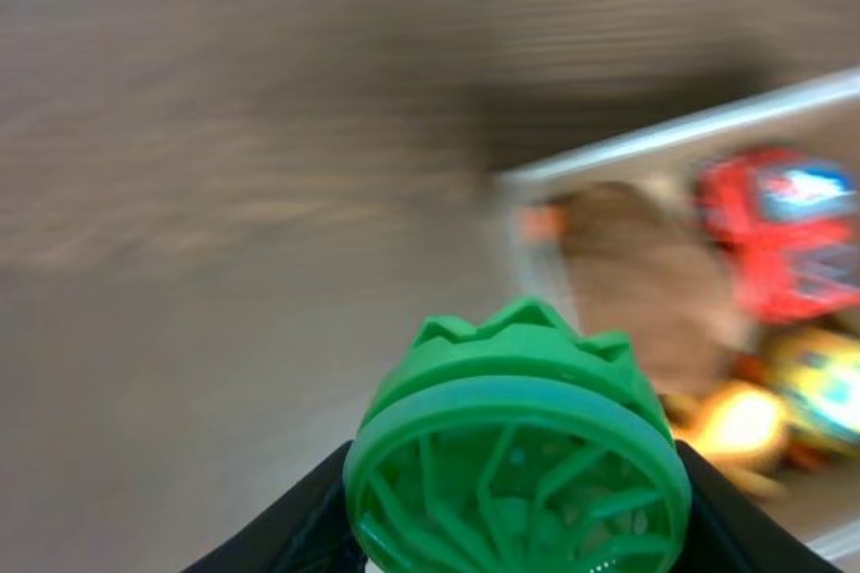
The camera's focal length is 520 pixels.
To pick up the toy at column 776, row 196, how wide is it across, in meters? In reality, the toy at column 776, row 196 is 0.061 m wide.
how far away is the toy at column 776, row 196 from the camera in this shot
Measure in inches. In this image, the depth of the toy at column 776, row 196 is roughly 10.1 in.
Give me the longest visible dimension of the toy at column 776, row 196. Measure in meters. Along its longest axis, the toy at column 776, row 196 measures 0.090 m.
